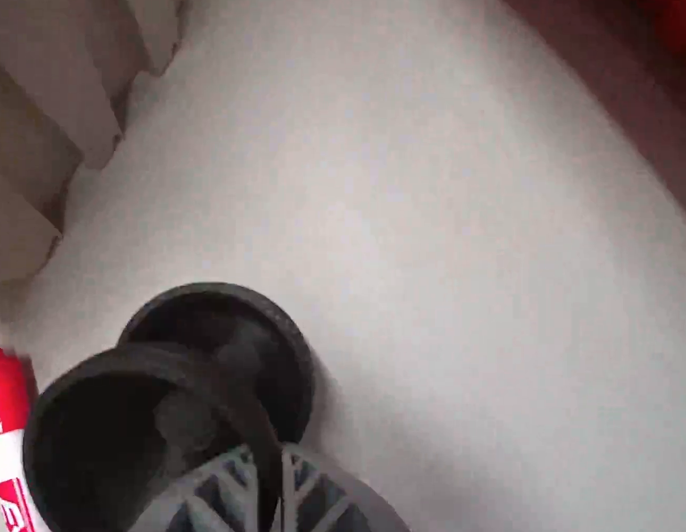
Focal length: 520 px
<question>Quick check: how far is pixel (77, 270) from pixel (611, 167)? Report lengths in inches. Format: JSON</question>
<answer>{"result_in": 8.1}</answer>
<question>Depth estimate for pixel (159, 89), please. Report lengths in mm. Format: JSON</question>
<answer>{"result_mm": 190}</answer>
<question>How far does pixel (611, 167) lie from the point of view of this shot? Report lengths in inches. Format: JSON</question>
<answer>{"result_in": 8.1}</answer>
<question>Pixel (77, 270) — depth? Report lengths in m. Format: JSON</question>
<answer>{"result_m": 0.166}</answer>
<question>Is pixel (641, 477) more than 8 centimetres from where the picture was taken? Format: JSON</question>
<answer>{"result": true}</answer>
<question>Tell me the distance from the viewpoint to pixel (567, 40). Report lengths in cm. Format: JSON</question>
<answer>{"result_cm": 22.2}</answer>
